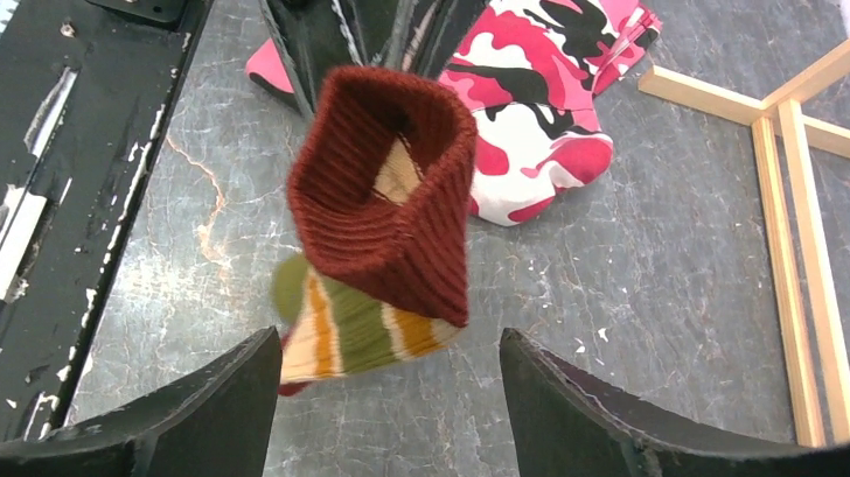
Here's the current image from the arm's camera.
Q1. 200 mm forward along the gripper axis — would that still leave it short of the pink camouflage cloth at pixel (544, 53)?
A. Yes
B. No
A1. A. Yes

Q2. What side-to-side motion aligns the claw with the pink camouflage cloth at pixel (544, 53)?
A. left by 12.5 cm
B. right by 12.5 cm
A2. B. right by 12.5 cm

